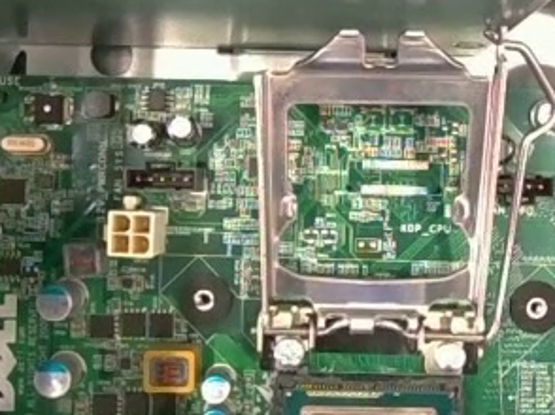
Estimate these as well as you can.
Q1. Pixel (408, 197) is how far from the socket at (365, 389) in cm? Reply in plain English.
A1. Between the socket at (365, 389) and pixel (408, 197), the distance is 4 centimetres.

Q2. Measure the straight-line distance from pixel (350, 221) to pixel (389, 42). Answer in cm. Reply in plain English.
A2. The direct distance between pixel (350, 221) and pixel (389, 42) works out to 4 centimetres.

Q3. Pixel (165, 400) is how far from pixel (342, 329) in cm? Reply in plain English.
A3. Between pixel (342, 329) and pixel (165, 400), the distance is 4 centimetres.

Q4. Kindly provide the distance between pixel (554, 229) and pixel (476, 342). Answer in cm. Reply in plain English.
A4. Pixel (554, 229) and pixel (476, 342) are 3 centimetres apart.

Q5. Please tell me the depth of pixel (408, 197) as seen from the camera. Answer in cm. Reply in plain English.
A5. The estimated depth of pixel (408, 197) from the camera is 17 centimetres.

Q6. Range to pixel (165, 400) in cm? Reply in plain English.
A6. In camera coordinates, pixel (165, 400) has a depth of 17 centimetres.

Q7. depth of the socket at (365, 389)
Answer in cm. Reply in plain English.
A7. The socket at (365, 389) is at a depth of 16 centimetres.

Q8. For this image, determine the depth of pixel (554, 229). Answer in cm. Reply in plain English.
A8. From the viewpoint of this photo, pixel (554, 229) is 17 centimetres away.

